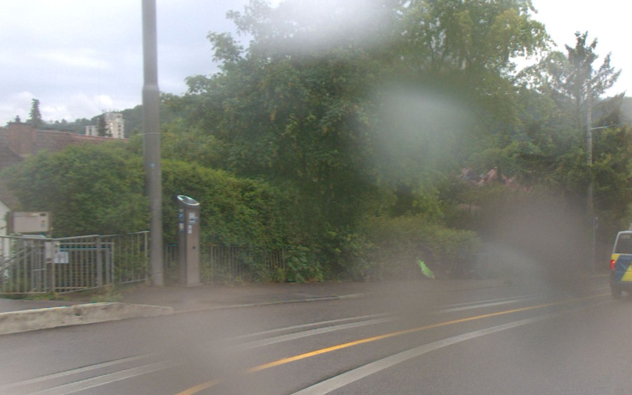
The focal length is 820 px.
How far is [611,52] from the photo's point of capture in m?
51.1

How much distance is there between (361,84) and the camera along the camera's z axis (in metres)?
22.6

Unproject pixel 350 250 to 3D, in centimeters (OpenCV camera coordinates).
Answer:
(99, 145, 2350)

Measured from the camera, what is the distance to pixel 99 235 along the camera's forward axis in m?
15.5

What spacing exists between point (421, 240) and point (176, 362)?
787 inches

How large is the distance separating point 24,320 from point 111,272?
17.5 feet

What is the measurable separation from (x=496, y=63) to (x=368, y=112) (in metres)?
17.9

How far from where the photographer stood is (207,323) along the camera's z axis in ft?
39.8

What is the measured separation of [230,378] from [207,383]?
420mm

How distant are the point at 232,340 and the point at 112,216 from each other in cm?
585

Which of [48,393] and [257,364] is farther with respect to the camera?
[257,364]

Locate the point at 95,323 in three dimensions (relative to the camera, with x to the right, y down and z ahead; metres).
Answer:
(-3.08, 1.68, 11.61)

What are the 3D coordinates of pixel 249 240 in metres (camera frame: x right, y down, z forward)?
(-1.59, 0.96, 19.62)

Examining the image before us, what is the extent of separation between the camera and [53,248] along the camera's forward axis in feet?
47.9

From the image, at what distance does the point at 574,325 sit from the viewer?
14.0 meters

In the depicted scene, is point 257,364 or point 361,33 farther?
point 361,33

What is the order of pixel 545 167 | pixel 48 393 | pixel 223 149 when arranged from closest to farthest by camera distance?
1. pixel 48 393
2. pixel 223 149
3. pixel 545 167

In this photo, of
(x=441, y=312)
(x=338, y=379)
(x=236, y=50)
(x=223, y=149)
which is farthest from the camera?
(x=236, y=50)

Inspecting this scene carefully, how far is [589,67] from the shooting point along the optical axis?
164ft

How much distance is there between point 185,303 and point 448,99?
25.8 m

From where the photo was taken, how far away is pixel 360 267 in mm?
23848

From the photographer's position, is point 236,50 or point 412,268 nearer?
point 236,50

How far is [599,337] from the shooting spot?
12492 millimetres
